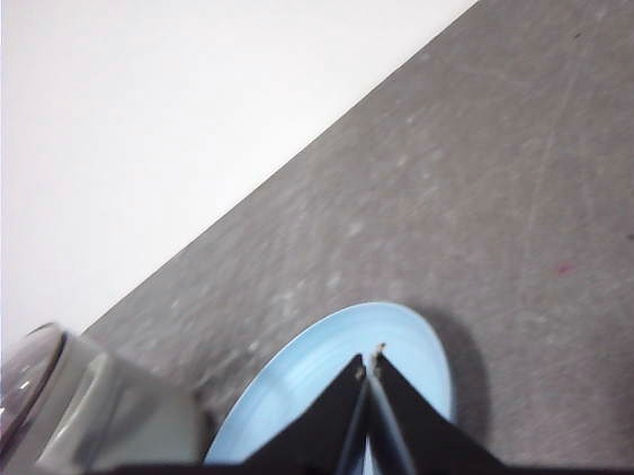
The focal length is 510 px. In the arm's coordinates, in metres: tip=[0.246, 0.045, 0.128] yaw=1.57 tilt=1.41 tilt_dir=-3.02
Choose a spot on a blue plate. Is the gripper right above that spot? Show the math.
Blue plate: pixel (328, 367)
Where the gripper would land: below the image
Offset right in the image ≈ -0.119 m
Offset up in the image ≈ 0.163 m
Image right, in the arm's axes = (cos(yaw), sin(yaw)) = (cos(1.57), sin(1.57)) = (0.001, 1.000)
Image up, in the arm's axes = (-sin(yaw), cos(yaw)) = (-1.000, 0.001)
Move = offset right × image right + offset up × image up = -0.119 × (0.001, 1.000) + 0.163 × (-1.000, 0.001) = (-0.163, -0.119) m
New position = tip + move = (0.246, 0.045) + (-0.163, -0.119) = (0.083, -0.074) m
Length of the move = √((-0.163)² + (-0.119)²) = 0.202 m
Lined up (within 0.02 m)? 0.202 ≥ 0.02, so no
